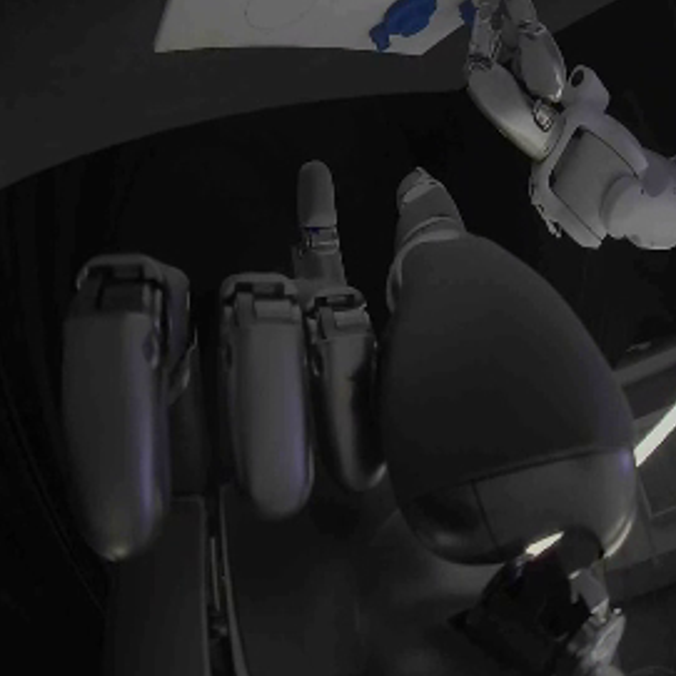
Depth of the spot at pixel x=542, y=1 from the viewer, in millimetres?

Roughly 329 millimetres.

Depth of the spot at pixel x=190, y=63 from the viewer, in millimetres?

Roughly 231 millimetres.

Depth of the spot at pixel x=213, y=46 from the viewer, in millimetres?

Roughly 216 millimetres.

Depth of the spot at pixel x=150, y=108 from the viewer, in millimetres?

Roughly 260 millimetres.

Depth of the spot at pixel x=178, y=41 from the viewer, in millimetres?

Roughly 191 millimetres.

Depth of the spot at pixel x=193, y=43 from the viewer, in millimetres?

Roughly 202 millimetres.

